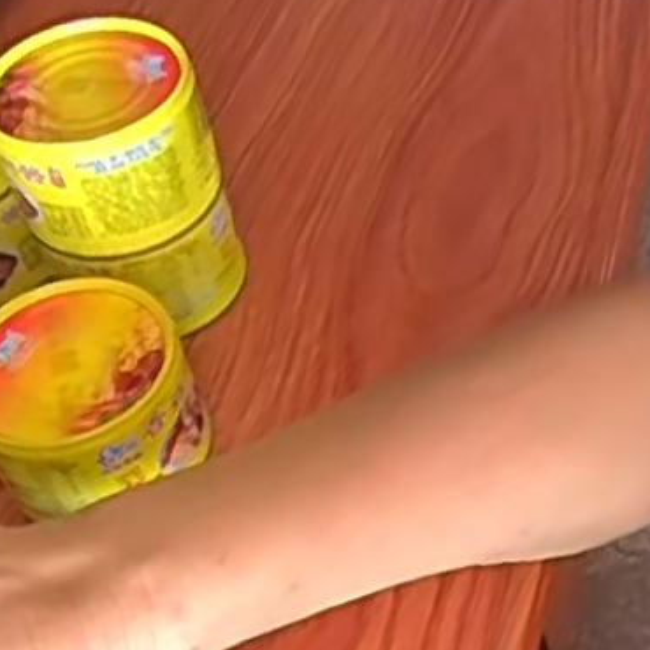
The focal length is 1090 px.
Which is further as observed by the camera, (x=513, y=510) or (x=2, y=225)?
(x=2, y=225)

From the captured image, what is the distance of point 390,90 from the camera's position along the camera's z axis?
0.53 metres

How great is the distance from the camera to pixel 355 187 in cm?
47.8

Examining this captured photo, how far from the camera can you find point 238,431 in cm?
39.4

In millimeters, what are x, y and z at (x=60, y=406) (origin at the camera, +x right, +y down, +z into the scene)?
(-84, 26, 349)

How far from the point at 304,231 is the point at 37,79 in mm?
125

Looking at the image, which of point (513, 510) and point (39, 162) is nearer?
point (513, 510)

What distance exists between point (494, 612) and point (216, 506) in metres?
0.10

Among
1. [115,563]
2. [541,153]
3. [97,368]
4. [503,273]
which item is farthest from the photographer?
[541,153]

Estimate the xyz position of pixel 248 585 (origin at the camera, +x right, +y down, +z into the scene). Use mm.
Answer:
(-19, 66, 274)

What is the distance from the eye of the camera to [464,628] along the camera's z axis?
0.33 m

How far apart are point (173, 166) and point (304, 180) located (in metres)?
0.12

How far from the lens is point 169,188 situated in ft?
1.25

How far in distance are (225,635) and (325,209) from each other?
23.8 centimetres

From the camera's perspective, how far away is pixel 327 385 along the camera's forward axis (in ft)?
1.32

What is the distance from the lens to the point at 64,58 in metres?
0.39

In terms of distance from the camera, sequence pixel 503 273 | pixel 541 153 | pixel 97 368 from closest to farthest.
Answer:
pixel 97 368 → pixel 503 273 → pixel 541 153

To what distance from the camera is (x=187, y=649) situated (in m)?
0.26

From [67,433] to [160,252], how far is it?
0.09m

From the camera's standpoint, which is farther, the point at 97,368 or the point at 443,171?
the point at 443,171

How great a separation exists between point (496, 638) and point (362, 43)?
1.098 feet

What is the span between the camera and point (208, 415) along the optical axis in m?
0.39

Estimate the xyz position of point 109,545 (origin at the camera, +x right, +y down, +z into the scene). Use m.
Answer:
(-0.054, 0.055, 0.273)
